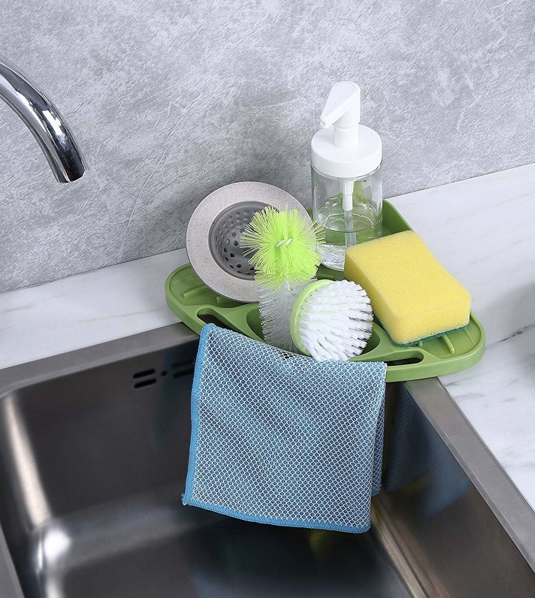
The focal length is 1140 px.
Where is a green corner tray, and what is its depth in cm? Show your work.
Pixel: (378, 345)
Edge pixels: (165, 290), (483, 350)
Span in the image = sqrt((483 - 165)^2 + (350 - 290)^2) = 324 px
Physical span: about 28.3 cm
Distance from the camera = focal length * physical span / span in the image = 1140 * 28.3 / 324 = 99.6 cm
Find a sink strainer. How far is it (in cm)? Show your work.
Pixel: (226, 236)
Edge pixels: (211, 287), (251, 182)
Span in the image = sqrt((251 - 211)^2 + (287 - 182)^2) = 112 px
Physical span: about 10.4 cm
Distance from the camera = focal length * physical span / span in the image = 1140 * 10.4 / 112 = 105.9 cm
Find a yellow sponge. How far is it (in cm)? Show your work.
Pixel: (407, 287)
Edge pixels: (358, 244), (456, 328)
Span in the image = sqrt((456 - 358)^2 + (328 - 244)^2) = 129 px
Physical span: about 11.0 cm
Distance from the camera = focal length * physical span / span in the image = 1140 * 11.0 / 129 = 97.2 cm
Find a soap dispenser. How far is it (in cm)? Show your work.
Pixel: (344, 176)
Edge pixels: (343, 267), (344, 80)
Span in the image = sqrt((344 - 343)^2 + (267 - 80)^2) = 187 px
Physical span: about 16.7 cm
Distance from the camera = focal length * physical span / span in the image = 1140 * 16.7 / 187 = 101.8 cm
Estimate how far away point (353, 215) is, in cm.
107.0
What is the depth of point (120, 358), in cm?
101.9
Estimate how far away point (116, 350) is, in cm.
102.3
